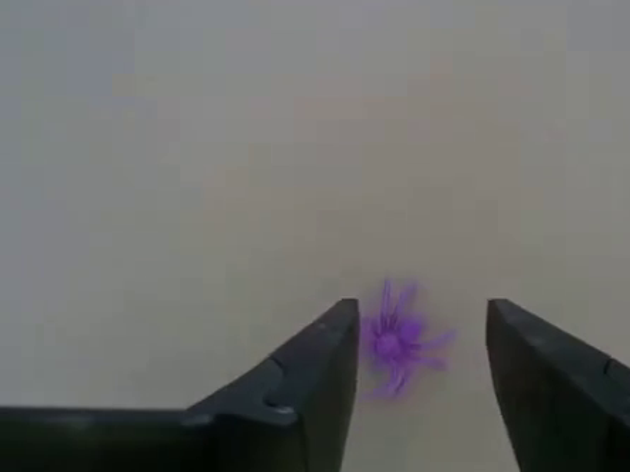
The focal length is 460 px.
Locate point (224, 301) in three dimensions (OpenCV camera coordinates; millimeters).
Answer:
(-24, 18, 129)

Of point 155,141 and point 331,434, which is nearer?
point 331,434

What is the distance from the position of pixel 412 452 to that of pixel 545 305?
0.057 m

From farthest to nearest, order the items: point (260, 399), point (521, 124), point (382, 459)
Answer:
1. point (521, 124)
2. point (382, 459)
3. point (260, 399)

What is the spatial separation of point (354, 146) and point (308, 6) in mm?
50

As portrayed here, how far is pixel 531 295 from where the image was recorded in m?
0.129

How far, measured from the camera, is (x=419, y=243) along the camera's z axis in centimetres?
13.3

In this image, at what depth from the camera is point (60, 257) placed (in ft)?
0.433

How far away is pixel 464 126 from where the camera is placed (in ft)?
0.463

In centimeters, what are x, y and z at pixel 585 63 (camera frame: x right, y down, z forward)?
(9.2, -5.9, 14.7)

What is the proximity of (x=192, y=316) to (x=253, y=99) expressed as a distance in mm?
66

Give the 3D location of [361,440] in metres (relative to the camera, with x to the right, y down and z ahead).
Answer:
(0.012, 0.055, 0.121)

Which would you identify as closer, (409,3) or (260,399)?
(260,399)

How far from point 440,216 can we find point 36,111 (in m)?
0.121

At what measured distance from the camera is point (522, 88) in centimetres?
14.4

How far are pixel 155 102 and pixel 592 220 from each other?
138 mm

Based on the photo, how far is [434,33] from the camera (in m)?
0.148

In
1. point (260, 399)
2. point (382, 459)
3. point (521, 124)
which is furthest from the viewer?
point (521, 124)

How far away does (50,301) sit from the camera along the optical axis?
129 mm

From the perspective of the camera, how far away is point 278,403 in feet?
0.201

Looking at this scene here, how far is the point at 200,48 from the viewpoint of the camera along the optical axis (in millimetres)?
146

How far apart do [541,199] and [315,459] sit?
107 millimetres
